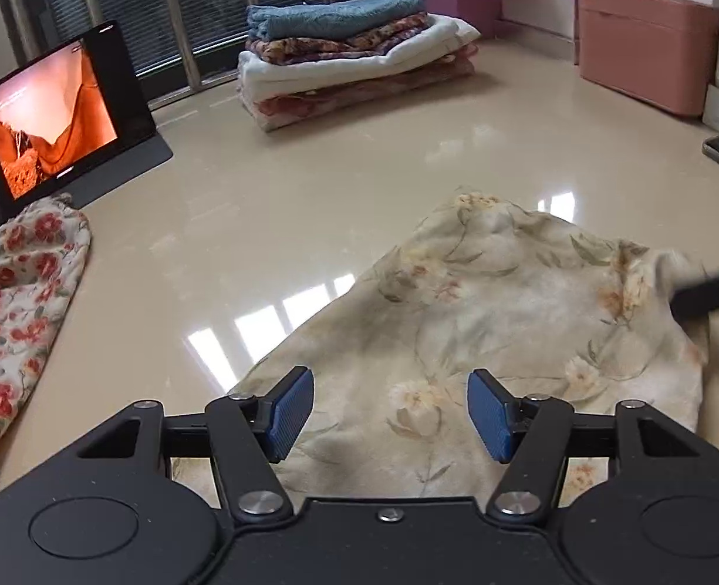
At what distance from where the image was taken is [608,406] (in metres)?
0.162

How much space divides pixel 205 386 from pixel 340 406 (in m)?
0.078

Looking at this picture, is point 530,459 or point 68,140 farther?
point 68,140

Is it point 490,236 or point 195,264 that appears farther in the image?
point 195,264

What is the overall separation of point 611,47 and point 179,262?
498mm

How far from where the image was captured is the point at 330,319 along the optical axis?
209 mm

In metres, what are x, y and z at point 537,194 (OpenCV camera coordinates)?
(0.126, -0.069, 0.288)

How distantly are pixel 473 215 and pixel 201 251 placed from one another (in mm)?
194

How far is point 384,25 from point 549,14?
0.923 feet

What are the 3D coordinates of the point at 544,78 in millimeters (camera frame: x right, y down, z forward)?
(224, -261, 456)

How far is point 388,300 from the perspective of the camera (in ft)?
0.711

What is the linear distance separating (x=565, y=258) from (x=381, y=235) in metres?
0.119

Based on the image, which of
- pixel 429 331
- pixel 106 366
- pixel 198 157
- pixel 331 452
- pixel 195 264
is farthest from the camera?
pixel 198 157

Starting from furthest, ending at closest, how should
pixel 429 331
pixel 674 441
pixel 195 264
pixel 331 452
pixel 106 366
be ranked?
pixel 195 264 → pixel 106 366 → pixel 429 331 → pixel 331 452 → pixel 674 441

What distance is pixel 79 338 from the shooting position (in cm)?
26.3

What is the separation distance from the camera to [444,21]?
0.426 m

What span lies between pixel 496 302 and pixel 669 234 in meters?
0.145

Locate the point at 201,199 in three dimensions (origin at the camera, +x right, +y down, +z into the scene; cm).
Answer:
(-14.1, -8.0, 36.7)

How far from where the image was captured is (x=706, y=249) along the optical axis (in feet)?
0.719

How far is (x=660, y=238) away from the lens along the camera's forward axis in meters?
0.235

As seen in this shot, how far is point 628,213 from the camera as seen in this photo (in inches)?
10.10

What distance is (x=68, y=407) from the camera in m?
0.219

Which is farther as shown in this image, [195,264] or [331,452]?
[195,264]
